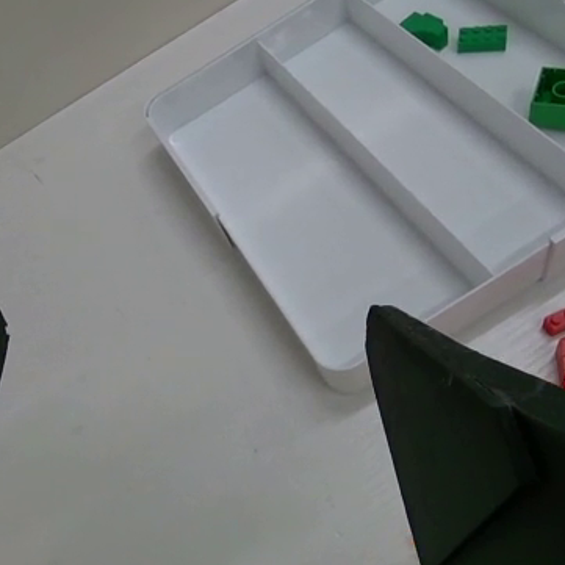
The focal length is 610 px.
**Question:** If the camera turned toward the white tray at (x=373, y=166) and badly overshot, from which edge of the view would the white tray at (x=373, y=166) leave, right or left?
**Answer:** left

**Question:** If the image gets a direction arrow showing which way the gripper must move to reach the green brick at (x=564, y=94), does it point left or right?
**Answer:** right

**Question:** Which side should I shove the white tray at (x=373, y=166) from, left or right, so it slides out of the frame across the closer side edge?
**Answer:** left

